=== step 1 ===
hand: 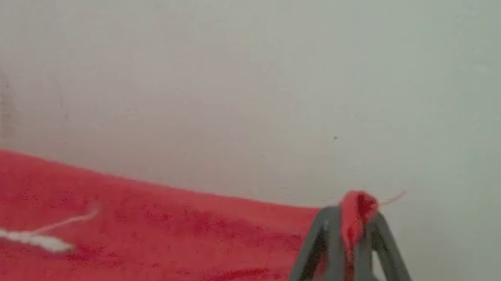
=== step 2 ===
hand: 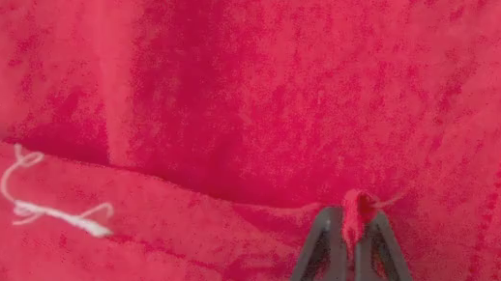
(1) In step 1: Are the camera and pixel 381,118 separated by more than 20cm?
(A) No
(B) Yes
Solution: A
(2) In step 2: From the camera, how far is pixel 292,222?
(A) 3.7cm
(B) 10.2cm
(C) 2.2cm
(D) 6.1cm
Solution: B
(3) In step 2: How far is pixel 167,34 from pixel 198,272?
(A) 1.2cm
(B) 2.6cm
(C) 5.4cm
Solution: C
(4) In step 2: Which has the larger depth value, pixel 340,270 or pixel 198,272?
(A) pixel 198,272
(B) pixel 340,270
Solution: A
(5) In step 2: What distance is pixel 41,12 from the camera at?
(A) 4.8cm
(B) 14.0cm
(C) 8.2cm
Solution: B
